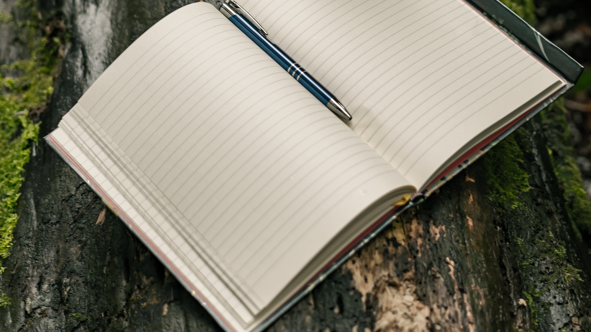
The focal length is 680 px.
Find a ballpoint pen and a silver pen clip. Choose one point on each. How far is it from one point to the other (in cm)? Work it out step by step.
Ballpoint pen: at (281, 56), depth ≈ 50.9 cm
Silver pen clip: at (246, 15), depth ≈ 52.7 cm
Difference across the image ≈ 4.4 cm
Depth difference = 52.7 − 50.9 = 1.8 cm
Straight-line distance = √(difference across the image² + depth difference²) = √(4.4² + 1.8²) = 4.8 cm
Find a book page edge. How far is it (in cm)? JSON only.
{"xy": [146, 241], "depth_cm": 46.3}
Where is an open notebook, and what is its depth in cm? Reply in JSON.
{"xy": [287, 148], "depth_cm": 45.9}
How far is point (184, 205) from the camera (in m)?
0.465
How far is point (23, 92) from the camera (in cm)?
63.2
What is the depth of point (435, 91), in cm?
49.7
